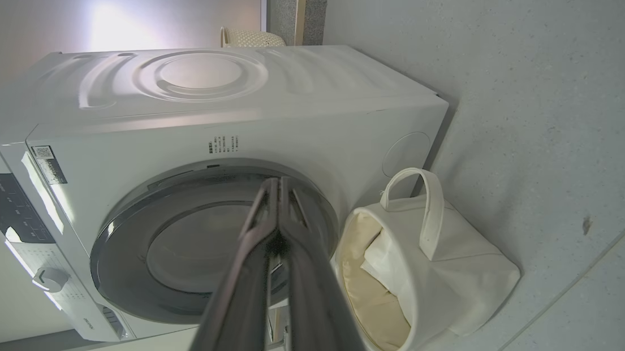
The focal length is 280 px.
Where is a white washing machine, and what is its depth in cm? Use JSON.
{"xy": [111, 159], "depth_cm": 36.7}
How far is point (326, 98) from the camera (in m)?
0.474
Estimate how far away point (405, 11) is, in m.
0.581
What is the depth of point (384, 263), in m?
0.564
